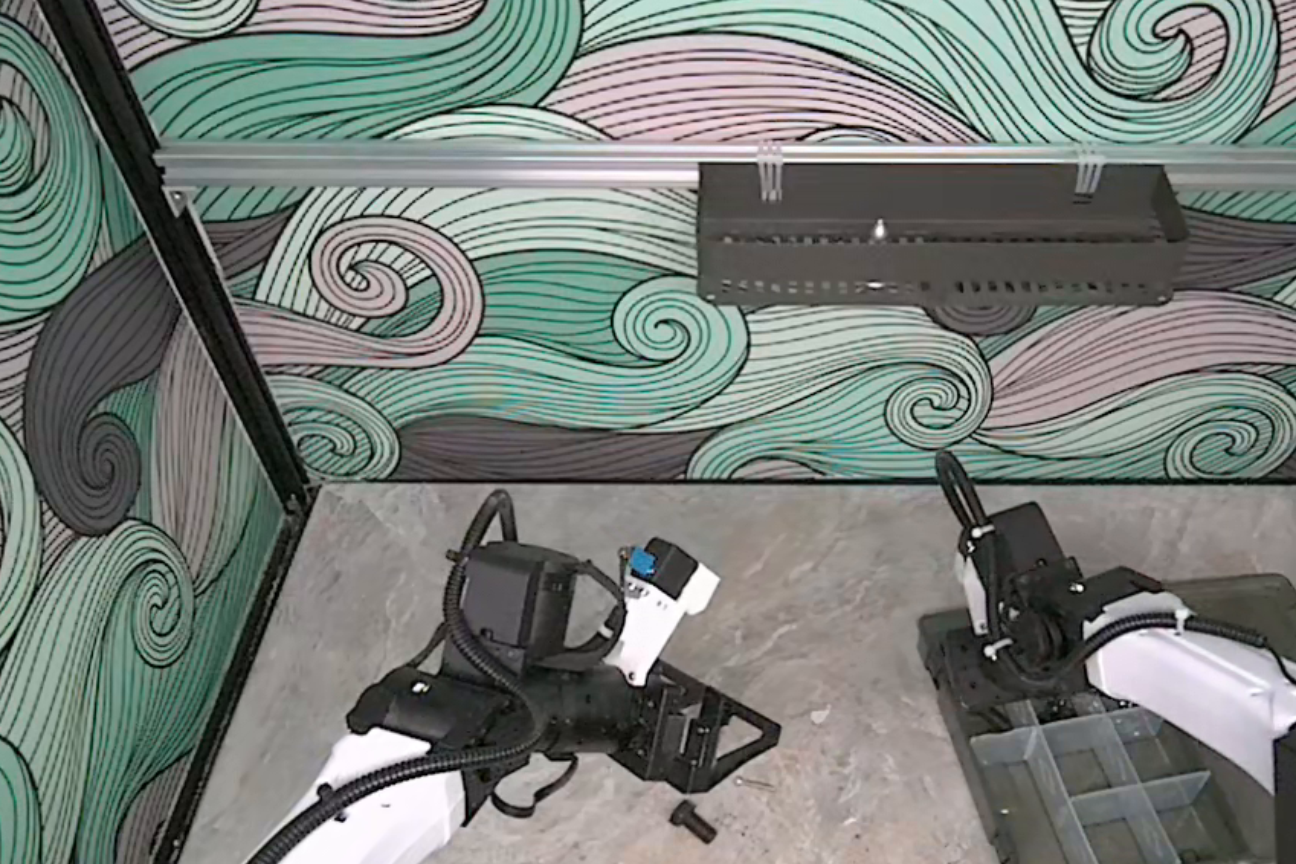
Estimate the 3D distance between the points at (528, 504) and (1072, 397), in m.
0.60
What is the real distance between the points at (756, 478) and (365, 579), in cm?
43.2
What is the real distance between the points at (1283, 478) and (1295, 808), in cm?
84.5
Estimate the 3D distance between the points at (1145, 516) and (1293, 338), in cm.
23.2
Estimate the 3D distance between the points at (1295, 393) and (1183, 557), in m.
0.22
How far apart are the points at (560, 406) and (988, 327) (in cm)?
47.1
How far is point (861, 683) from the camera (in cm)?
107.3
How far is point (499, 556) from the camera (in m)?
0.63
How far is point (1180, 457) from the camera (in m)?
1.26
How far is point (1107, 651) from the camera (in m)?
0.69
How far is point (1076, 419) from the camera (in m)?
1.22
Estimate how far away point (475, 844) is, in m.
0.96
